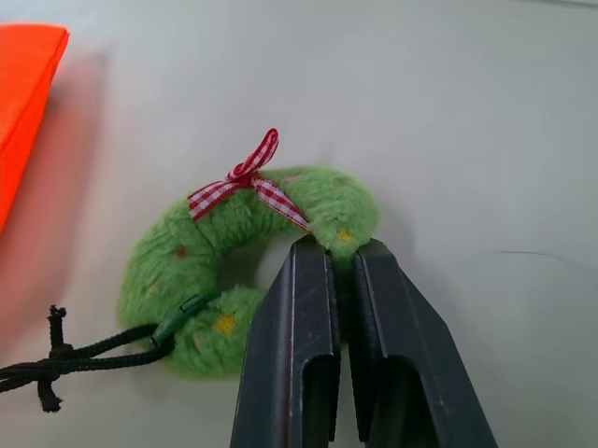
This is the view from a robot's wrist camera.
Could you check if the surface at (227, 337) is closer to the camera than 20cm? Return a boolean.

True

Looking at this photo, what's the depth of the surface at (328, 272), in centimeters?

Around 7.4cm.

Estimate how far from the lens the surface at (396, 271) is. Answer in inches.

Depth: 2.9in.

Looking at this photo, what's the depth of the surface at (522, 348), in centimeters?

Roughly 8.7cm from the viewpoint.

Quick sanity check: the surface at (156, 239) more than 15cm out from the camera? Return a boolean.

False

